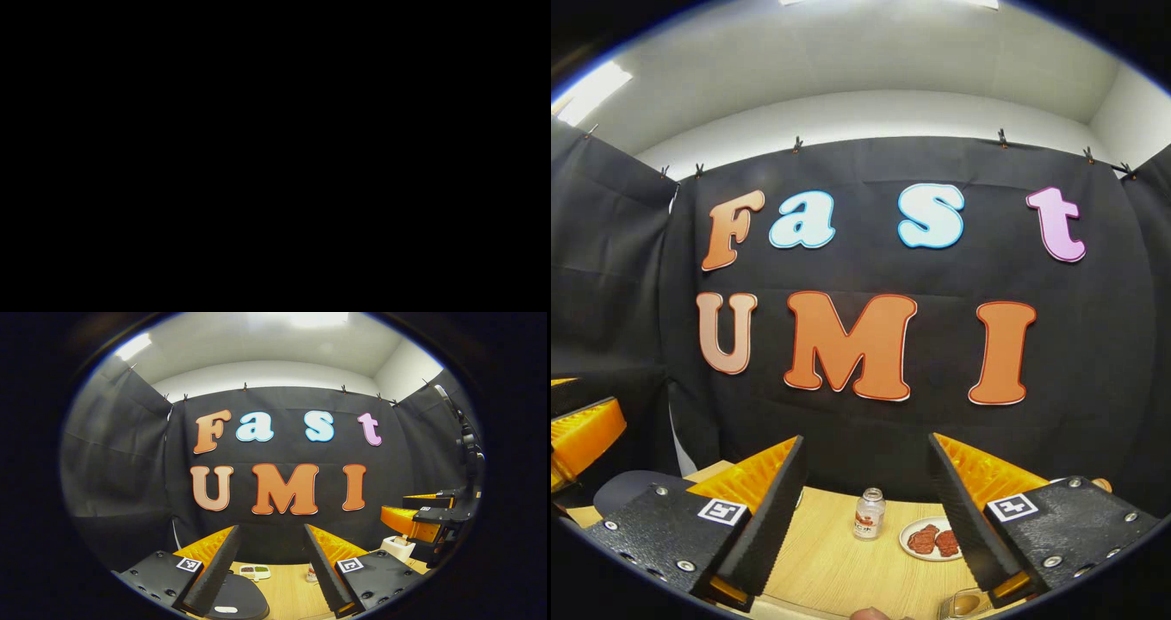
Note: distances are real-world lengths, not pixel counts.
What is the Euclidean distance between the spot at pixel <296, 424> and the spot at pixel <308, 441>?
0.134 meters
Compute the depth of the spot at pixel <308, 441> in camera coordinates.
0.762 meters
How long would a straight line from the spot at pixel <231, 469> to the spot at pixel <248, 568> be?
0.593 meters
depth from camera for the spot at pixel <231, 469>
0.756 meters
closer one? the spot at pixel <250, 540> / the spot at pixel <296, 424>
The spot at pixel <250, 540>
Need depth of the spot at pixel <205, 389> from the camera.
0.938 meters
